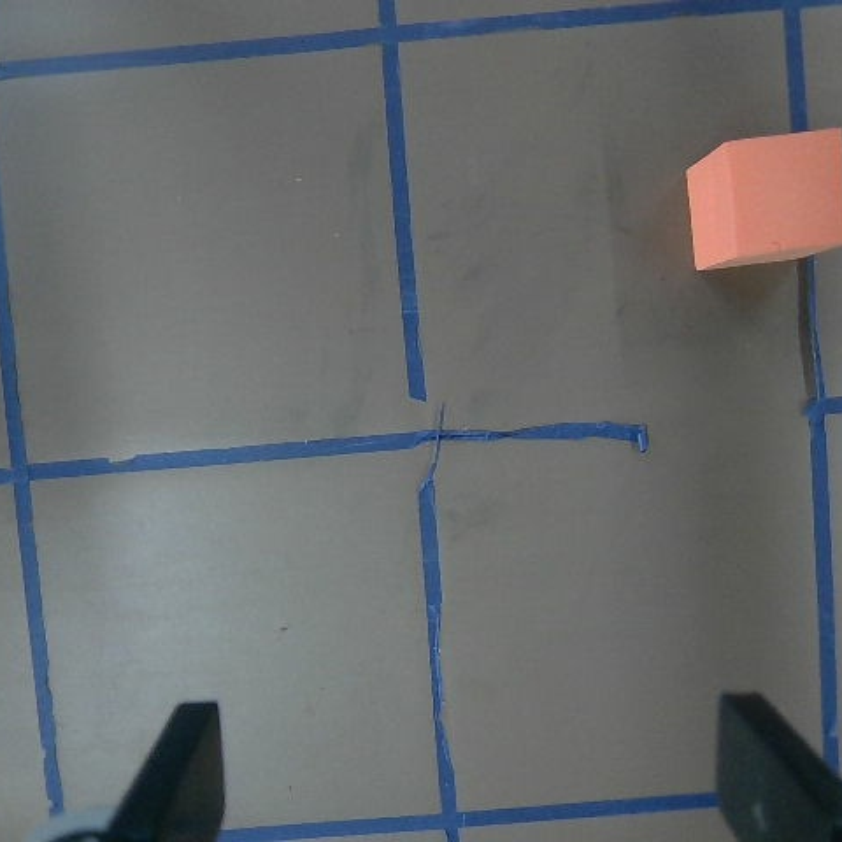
> To aim at the orange block at column 769, row 197, where should the TCP go, across and up or down (cm)? Reply in plain English.
It needs 17.5 cm right and 14.7 cm up.
> How much more forward travel do the fingers need to be level with the orange block at column 769, row 197 (cm)? Reply in plain English.
Roughly 28.0 cm ahead of the tips.
